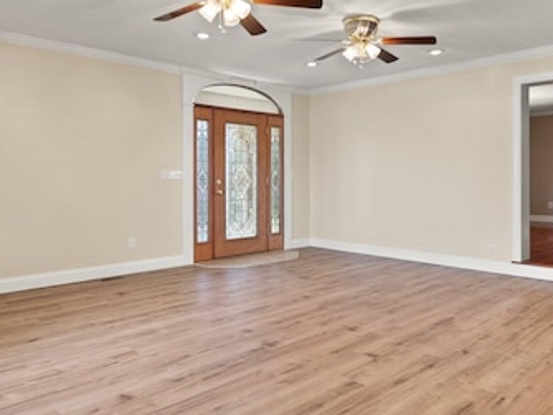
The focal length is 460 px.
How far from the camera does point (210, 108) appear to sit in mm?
6832

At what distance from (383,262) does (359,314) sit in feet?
8.19

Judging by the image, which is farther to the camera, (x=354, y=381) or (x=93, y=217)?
(x=93, y=217)

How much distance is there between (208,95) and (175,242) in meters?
2.32

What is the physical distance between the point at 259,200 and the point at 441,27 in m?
4.12

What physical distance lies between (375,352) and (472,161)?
3458 mm

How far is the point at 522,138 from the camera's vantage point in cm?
516

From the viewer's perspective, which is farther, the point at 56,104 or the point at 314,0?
the point at 56,104

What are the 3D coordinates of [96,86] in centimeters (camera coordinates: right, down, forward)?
(-210, -145, 562)

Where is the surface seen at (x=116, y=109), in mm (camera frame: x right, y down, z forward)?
(-1920, -1208, 5779)

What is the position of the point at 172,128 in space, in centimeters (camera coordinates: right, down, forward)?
(-136, -108, 627)

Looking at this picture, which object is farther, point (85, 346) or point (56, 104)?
point (56, 104)

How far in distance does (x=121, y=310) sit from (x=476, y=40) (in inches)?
177

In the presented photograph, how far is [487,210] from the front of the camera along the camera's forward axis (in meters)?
5.45

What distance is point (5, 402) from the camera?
272cm

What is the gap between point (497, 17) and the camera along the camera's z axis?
12.9 feet

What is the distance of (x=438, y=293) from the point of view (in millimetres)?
4584

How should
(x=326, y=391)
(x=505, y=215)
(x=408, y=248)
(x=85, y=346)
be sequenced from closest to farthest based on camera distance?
(x=326, y=391)
(x=85, y=346)
(x=505, y=215)
(x=408, y=248)

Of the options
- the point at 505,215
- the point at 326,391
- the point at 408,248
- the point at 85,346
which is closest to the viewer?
the point at 326,391

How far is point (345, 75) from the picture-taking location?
652cm

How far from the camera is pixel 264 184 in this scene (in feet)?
24.7

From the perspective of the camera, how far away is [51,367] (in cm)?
315

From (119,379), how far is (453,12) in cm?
383
